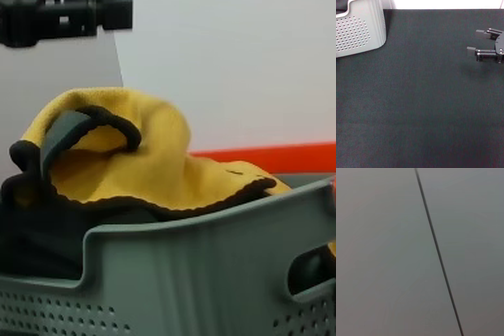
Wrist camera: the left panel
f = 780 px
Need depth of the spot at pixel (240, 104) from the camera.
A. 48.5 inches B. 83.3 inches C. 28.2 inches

C

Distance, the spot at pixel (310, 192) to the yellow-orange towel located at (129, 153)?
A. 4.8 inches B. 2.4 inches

A

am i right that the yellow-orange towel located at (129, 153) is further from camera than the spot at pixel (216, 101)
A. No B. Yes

A

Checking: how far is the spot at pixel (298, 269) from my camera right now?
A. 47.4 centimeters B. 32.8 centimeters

A

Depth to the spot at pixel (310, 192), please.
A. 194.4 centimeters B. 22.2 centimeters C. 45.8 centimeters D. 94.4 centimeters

C

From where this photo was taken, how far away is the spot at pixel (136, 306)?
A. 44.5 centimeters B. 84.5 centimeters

A

